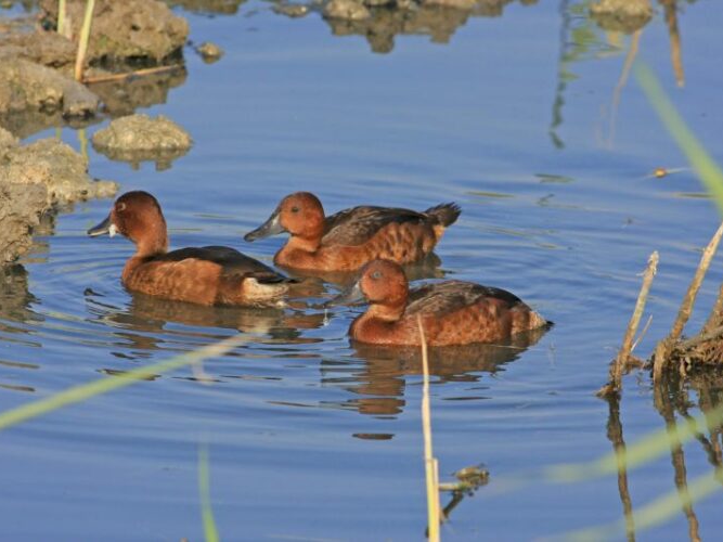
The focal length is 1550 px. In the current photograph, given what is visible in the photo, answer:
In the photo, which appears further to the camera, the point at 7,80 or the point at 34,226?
the point at 7,80

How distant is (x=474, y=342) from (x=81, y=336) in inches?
96.2

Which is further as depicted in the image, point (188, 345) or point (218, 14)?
point (218, 14)

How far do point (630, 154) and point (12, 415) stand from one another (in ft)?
31.9

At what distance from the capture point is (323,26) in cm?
1708

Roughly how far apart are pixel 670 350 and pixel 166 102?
7.49 m

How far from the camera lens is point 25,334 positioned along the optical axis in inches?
370

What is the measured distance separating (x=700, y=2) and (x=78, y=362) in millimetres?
10884

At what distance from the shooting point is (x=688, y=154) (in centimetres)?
380

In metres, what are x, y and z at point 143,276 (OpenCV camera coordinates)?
(-1.51, 0.04, 10.78)

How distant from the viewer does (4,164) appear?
40.5 ft

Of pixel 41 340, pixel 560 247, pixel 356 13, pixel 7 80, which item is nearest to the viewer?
pixel 41 340

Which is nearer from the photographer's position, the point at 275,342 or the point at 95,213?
the point at 275,342

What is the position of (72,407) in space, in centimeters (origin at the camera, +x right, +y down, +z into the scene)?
(-151, 71, 808)

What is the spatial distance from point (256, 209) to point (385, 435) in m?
4.79

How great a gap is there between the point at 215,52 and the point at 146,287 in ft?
19.2

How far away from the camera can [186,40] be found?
16509 mm

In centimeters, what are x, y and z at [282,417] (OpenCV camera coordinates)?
(-41, 76, 803)

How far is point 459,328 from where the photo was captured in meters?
9.72

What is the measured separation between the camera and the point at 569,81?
15.1 m

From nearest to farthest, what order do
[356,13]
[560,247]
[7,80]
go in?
[560,247] < [7,80] < [356,13]

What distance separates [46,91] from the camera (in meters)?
14.4

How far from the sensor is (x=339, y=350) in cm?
955
